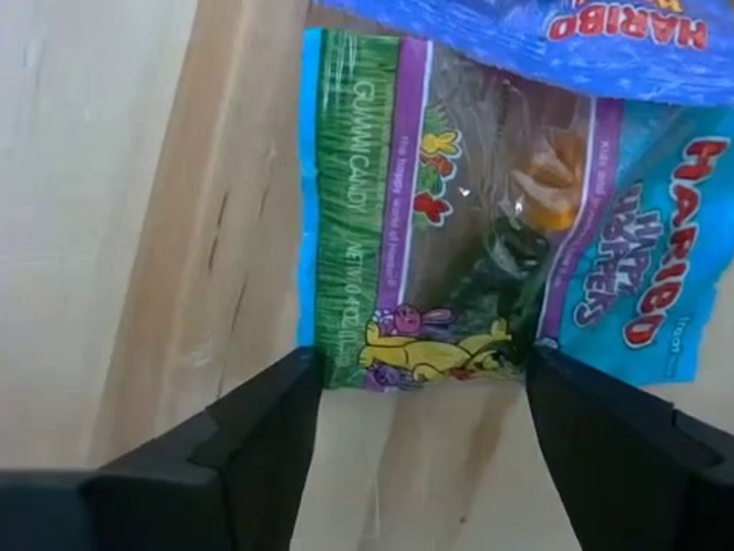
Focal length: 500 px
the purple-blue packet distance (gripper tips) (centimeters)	7.3
